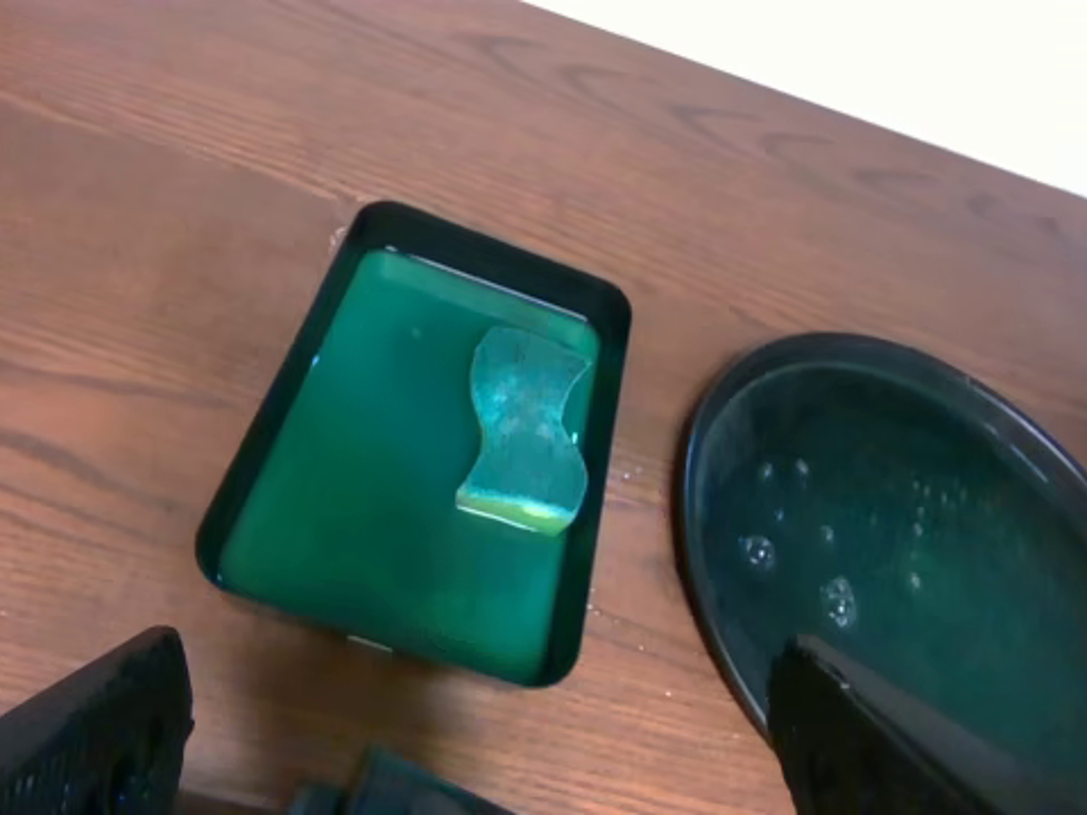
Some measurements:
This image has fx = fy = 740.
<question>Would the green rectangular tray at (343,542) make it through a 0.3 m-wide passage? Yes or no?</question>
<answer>yes</answer>
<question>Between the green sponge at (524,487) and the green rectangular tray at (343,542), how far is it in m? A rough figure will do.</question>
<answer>0.10 m</answer>
